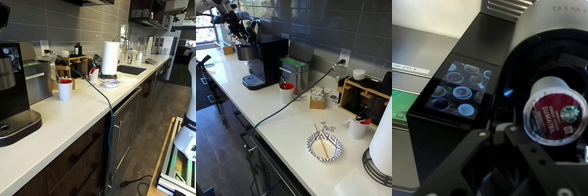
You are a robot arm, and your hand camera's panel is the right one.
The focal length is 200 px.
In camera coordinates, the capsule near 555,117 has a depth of 14 centimeters.
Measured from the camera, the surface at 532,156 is 9 centimeters away.
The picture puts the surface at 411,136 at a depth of 24 centimeters.
